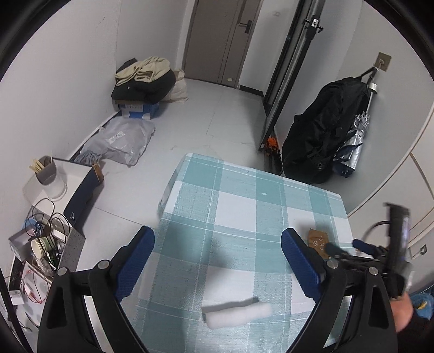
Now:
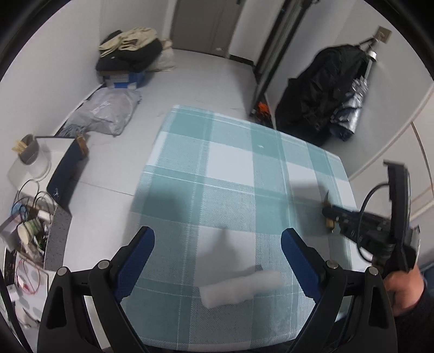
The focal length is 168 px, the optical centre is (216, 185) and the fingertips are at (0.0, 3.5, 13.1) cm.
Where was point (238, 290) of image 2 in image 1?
[237, 317]
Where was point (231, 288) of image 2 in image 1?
[231, 315]
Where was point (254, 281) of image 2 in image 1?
[251, 310]
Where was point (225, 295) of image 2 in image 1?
[226, 320]
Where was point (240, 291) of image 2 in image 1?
[239, 317]
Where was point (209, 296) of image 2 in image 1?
[213, 321]
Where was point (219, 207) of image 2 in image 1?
[225, 250]
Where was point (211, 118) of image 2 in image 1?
[221, 167]
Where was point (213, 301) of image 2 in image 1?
[216, 324]
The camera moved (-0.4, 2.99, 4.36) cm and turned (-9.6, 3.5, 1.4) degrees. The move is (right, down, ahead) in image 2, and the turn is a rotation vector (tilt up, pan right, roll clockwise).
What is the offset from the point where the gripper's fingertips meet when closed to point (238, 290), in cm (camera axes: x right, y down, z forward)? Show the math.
Same point in image 1: (237, 317)
Lens distortion: too large to triangulate
Depth by eye ~ 13.9 cm
Right of the camera ~ 2.2 cm
Down from the camera ~ 10.2 cm
From the fingertips = (right, down, depth) - fingertips = (2.2, 10.2, 13.9) - (0.0, 3.5, 13.1) = (2.2, 6.7, 0.8) cm
Between the fingers? no
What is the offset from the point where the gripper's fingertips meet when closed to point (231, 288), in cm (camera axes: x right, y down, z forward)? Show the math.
Same point in image 1: (231, 315)
Lens distortion: too large to triangulate
Depth by eye ~ 14.0 cm
Right of the camera ~ 1.5 cm
Down from the camera ~ 10.0 cm
From the fingertips = (right, down, depth) - fingertips = (1.5, 10.0, 14.0) - (0.0, 3.5, 13.1) = (1.5, 6.5, 0.9) cm
Between the fingers? no
